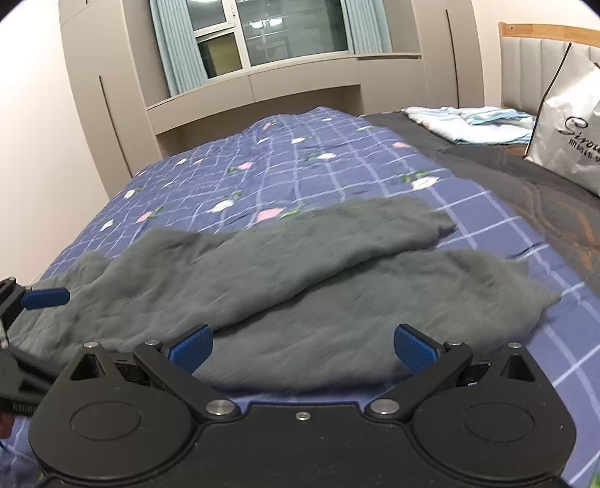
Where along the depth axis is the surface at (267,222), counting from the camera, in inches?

15.6

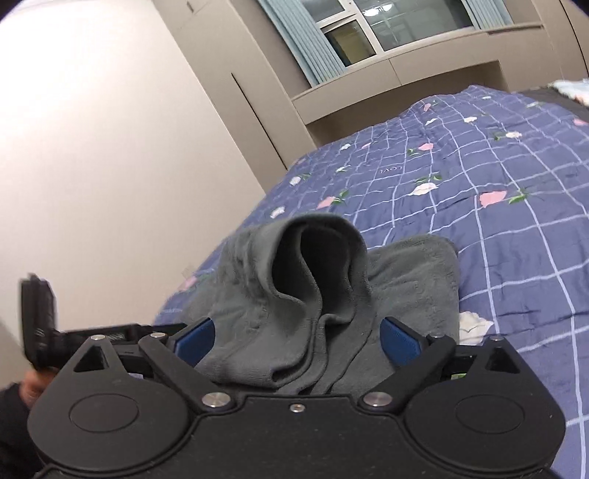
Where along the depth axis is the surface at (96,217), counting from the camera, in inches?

40.7

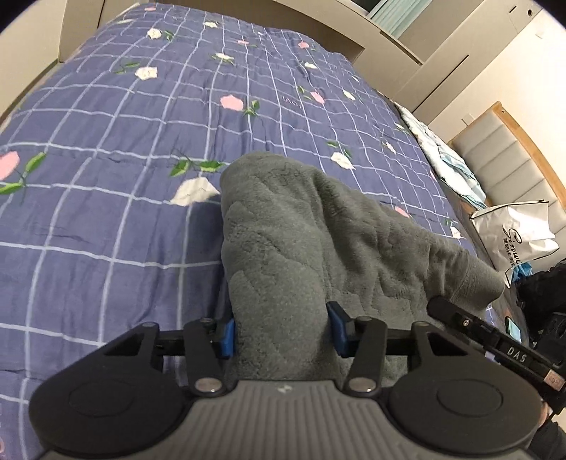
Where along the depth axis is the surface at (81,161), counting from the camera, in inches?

8.1

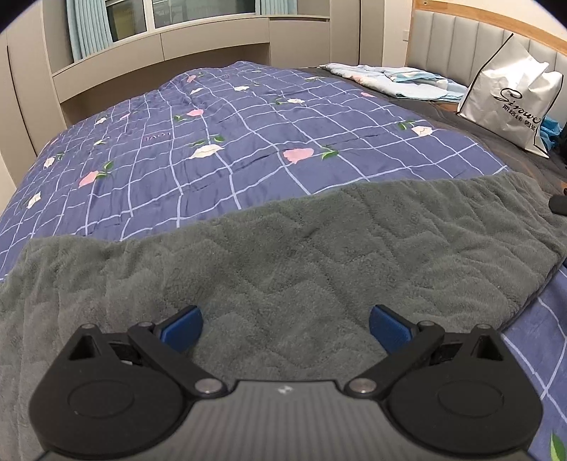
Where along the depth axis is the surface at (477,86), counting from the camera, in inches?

20.6

